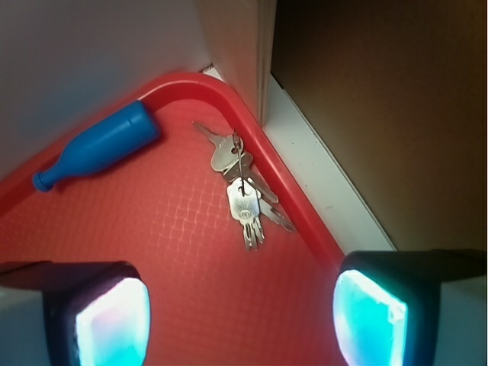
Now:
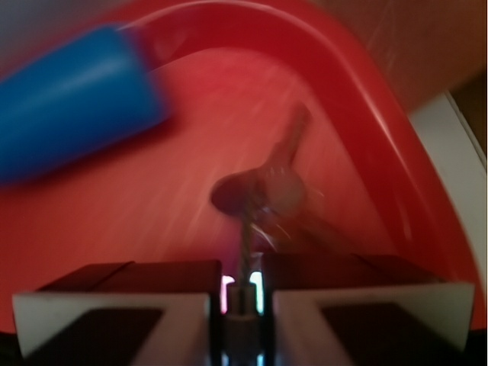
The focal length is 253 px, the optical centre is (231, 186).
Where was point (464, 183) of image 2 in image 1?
[323, 142]
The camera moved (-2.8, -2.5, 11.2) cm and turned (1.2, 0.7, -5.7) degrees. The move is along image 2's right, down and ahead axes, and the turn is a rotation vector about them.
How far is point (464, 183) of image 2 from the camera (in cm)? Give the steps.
Match in image 1: (323, 142)
Lens distortion: too large to triangulate
Depth ≈ 10.6 cm
